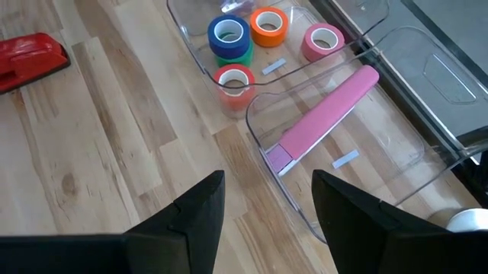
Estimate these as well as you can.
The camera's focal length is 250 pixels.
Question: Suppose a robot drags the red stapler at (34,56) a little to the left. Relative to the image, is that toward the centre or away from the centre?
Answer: away from the centre

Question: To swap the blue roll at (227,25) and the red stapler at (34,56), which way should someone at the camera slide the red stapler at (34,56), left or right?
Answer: right

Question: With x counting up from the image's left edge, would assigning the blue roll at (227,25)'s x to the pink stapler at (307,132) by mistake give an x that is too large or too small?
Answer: too small

